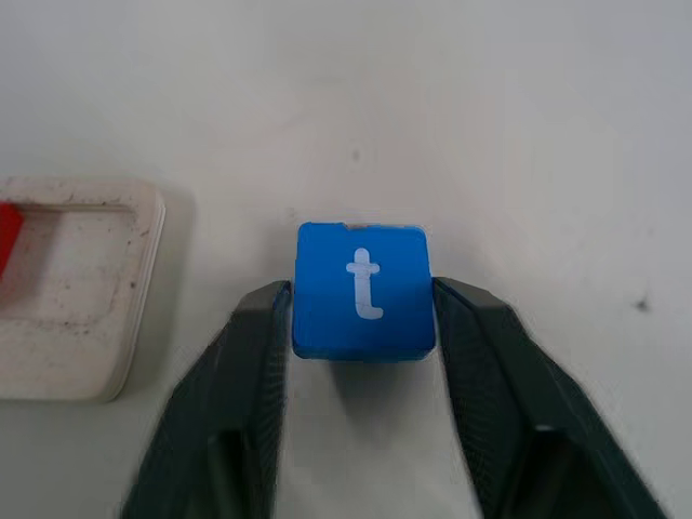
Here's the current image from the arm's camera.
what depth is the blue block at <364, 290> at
About 9.9 centimeters
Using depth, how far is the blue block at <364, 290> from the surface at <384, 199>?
About 4.0 centimeters
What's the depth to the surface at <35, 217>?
About 12.2 centimeters
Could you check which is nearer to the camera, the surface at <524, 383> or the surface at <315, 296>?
The surface at <524, 383>
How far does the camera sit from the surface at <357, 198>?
About 12.9 centimeters
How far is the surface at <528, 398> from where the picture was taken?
About 6.1 centimeters
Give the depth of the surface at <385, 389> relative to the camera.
About 10.7 centimeters
